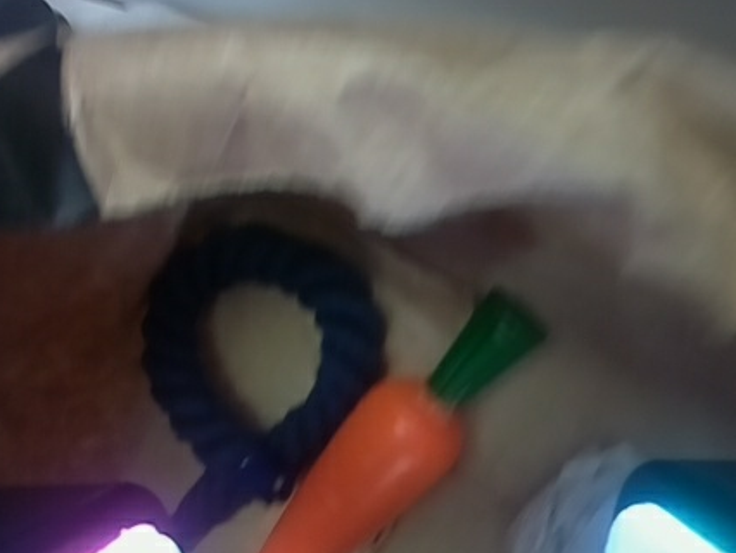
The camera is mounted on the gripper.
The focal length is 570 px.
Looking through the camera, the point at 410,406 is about 14.8 cm away.
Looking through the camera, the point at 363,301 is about 16.7 cm away.
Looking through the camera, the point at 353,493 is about 15.3 cm away.
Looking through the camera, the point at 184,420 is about 17.6 cm away.
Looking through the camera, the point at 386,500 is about 15.1 cm away.
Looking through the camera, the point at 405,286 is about 17.0 cm away.
